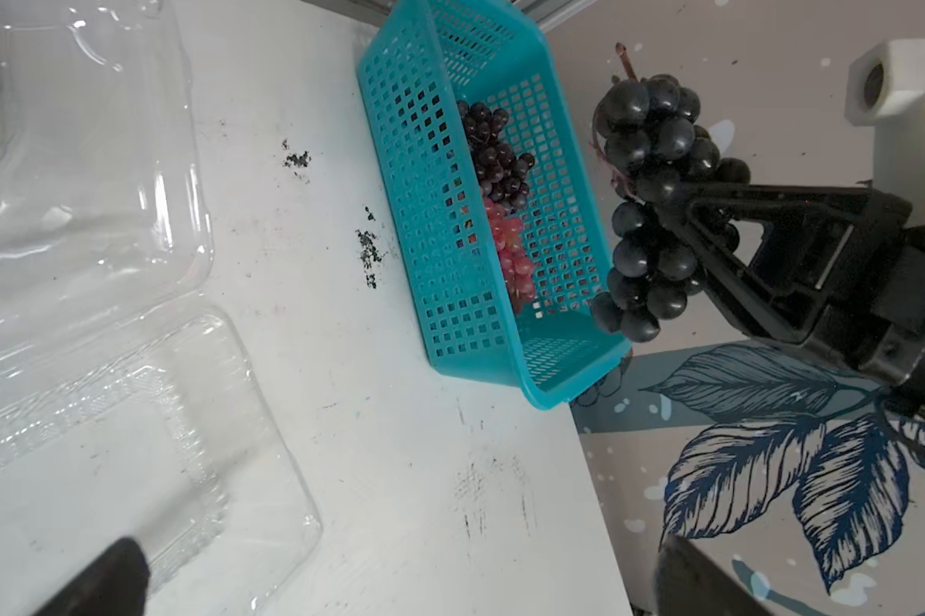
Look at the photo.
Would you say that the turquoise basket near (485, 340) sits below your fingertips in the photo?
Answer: No
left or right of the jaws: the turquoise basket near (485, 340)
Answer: Right
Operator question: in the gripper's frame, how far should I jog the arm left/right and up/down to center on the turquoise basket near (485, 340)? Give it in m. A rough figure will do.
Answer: 0.07 meters right / 0.14 meters down
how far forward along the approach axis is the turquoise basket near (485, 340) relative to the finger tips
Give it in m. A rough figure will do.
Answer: Around 0.27 meters
